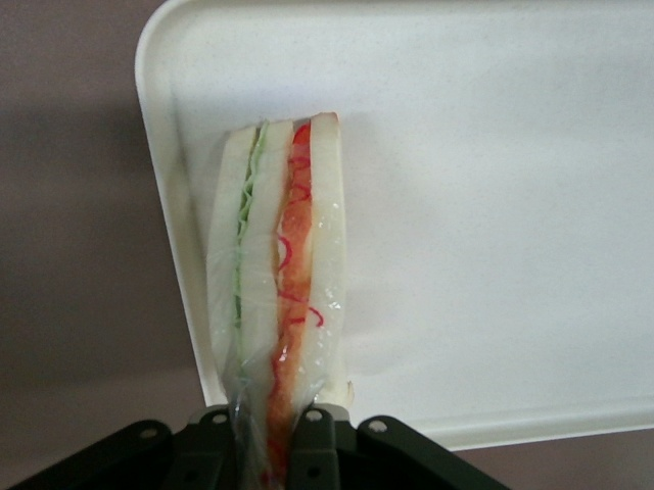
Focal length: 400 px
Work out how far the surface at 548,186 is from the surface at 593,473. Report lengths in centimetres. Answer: 25.0 cm
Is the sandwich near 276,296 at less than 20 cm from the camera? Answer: yes
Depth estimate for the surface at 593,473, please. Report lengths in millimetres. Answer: 310 mm
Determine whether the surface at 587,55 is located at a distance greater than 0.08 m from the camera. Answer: yes
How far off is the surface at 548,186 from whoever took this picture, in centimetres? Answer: 20.9 cm
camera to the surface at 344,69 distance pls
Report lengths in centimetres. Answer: 17.7 cm
